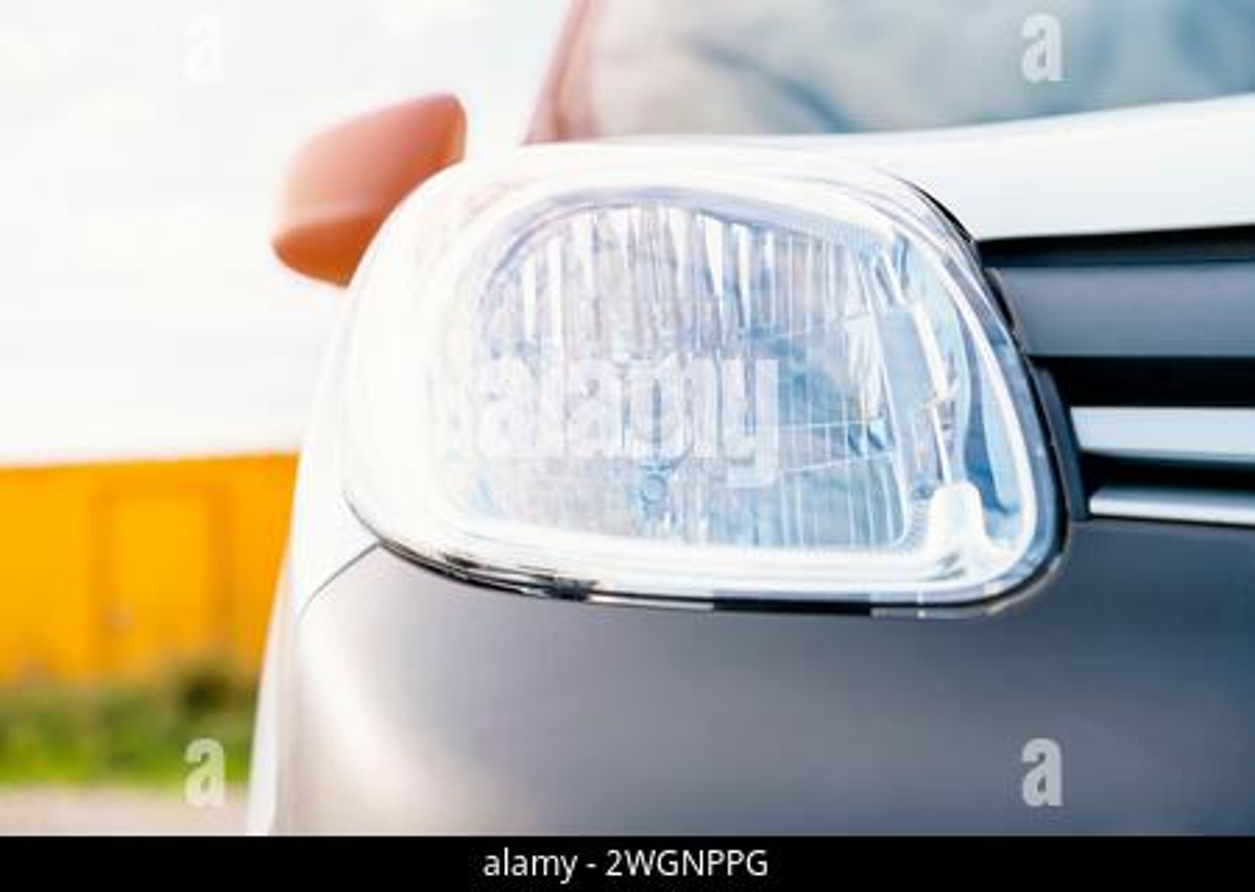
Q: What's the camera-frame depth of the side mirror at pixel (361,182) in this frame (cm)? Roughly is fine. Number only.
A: 230
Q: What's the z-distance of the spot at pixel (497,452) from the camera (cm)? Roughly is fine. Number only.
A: 176
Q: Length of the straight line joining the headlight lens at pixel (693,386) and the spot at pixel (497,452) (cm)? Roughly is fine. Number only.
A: 13
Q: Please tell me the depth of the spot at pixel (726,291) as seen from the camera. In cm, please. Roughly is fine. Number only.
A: 176
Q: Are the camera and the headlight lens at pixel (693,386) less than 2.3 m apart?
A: Yes
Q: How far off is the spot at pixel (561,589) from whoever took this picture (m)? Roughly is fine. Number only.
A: 1.72
